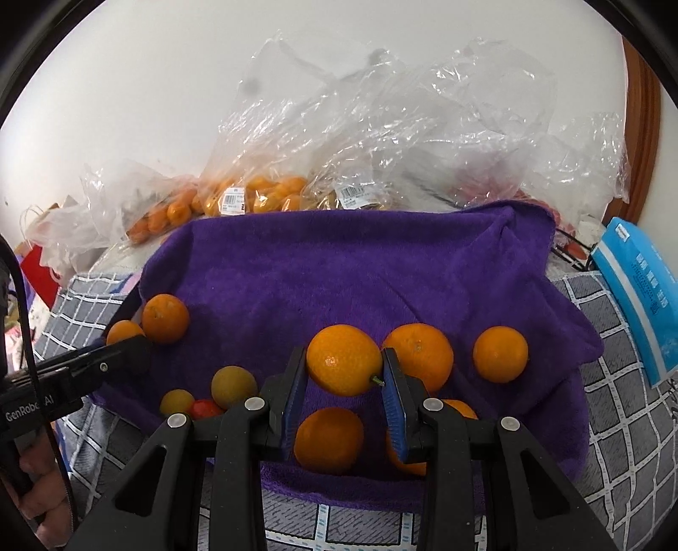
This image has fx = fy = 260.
- Tell me whether the mandarin needs to go down or up in the image to reach the purple towel located at 339,271.
- up
- Imagine the robot picked up the plastic bags located at 253,195 and placed it at the mandarin. Would it have moved the object closer to the camera or farther from the camera?
- closer
- Considering the location of the purple towel located at 339,271, what displacement along the camera's left/right, up/down and forward/back would the plastic bags located at 253,195 need to reach it? [inches]
- right 4.0 inches, then down 3.8 inches, then back 2.7 inches
- Does the mandarin have a width below 1.9 inches? Yes or no?
- yes
